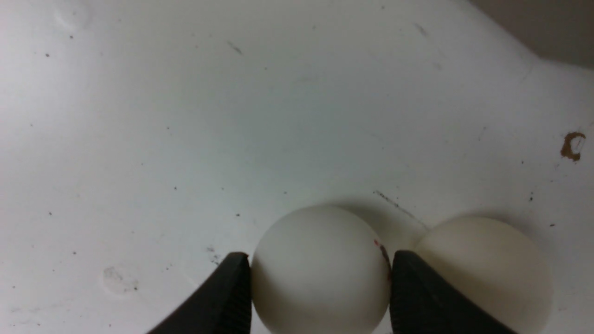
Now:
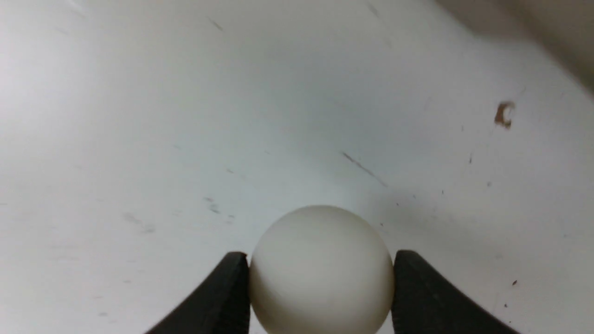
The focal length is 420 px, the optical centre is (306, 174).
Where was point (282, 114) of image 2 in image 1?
[306, 146]
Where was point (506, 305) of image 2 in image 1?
out of view
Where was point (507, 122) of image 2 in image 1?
[576, 156]
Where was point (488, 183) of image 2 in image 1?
[548, 227]
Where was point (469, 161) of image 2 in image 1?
[528, 201]
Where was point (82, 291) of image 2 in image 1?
out of view
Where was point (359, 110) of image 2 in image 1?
[399, 141]
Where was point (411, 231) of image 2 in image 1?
hidden
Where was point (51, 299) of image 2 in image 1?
out of view
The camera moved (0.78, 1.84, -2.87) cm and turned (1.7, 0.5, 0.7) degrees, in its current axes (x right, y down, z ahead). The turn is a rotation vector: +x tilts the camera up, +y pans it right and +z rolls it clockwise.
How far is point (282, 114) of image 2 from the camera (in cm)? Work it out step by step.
Match in image 1: (306, 146)
Lens distortion: small
With the camera's turn undone = (306, 146) rotated by (-1.7, -0.5, -0.7) degrees = (302, 159)
Disparity in y = 159 − 114 = 45 px
Pixels from centre = 159 − 174 = -15 px
Depth = (focal length × move down − pixels from centre × move ahead) / disparity = (420 × 1.84 − (-15) × (-2.87)) / 45 = (772.8 − 43.05) / 45 = 729.75 / 45 = 16.2 cm
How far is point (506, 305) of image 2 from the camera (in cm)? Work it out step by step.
Match in image 1: out of view, so can't triangulate
Depth ≈ 19.3 cm
